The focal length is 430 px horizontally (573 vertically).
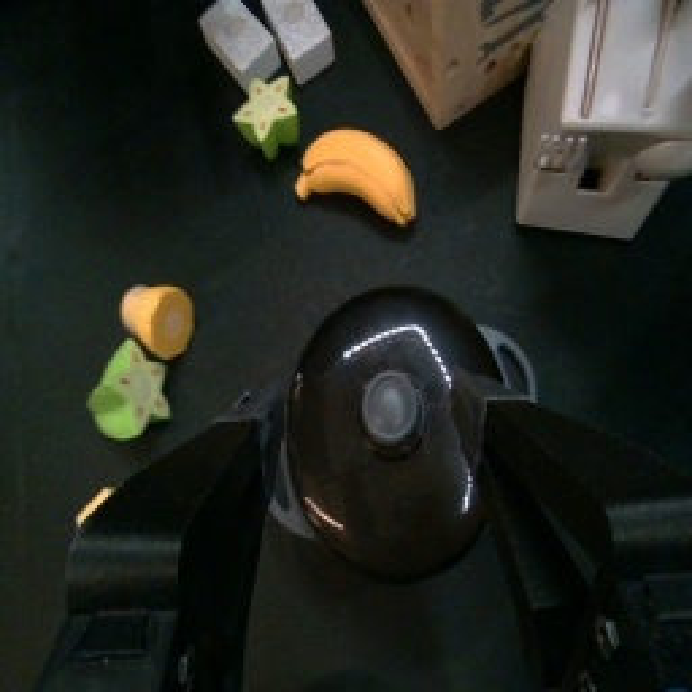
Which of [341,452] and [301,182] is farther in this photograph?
[301,182]

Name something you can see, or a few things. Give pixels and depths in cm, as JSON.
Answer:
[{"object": "banana", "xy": [360, 177], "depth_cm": 29.3}, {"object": "green star", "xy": [266, 114], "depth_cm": 31.7}, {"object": "pot lid", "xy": [393, 423], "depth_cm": 18.8}, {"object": "orange cup", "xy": [158, 320], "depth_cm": 28.6}]

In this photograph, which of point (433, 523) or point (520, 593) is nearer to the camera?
point (520, 593)

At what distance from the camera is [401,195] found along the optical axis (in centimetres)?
28.7

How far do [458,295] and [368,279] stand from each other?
61 mm

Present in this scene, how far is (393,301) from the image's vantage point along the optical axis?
8.52 inches

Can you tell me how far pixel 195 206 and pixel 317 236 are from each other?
0.11 meters

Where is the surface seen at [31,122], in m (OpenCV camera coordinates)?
(-0.306, -0.160, 0.405)

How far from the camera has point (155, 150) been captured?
367mm

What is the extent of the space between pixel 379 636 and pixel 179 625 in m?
0.19

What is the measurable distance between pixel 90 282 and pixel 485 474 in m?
0.33

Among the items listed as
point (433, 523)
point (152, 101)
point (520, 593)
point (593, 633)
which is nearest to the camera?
point (593, 633)

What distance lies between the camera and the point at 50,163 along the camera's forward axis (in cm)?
38.5

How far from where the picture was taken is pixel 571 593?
4.00 inches

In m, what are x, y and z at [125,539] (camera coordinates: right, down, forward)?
(-0.038, 0.025, 0.071)

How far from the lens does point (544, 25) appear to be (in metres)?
0.26

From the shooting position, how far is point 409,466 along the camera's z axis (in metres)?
0.19

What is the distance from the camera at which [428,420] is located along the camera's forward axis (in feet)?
0.65
